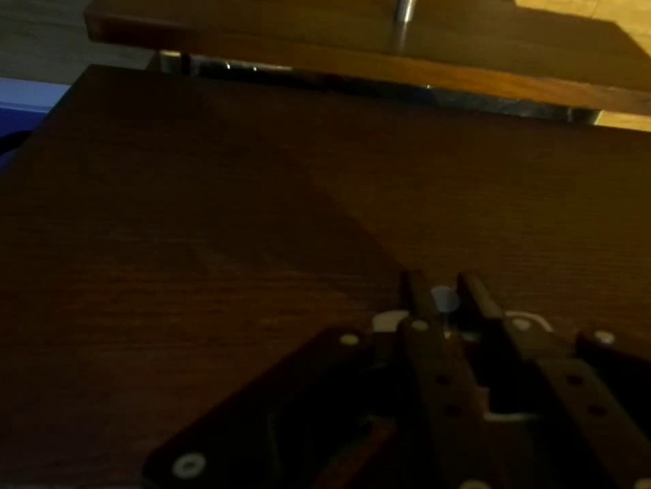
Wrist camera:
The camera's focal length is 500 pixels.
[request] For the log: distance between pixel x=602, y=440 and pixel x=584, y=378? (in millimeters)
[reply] about 21 millimeters
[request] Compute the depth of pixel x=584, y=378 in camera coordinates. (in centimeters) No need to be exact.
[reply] about 10 centimeters
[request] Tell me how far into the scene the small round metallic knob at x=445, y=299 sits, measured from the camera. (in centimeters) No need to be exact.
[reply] about 16 centimeters
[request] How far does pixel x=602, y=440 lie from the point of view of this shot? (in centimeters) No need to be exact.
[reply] about 8 centimeters
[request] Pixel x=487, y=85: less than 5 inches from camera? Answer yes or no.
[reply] no
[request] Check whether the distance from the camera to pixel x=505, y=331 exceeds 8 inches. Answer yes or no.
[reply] no
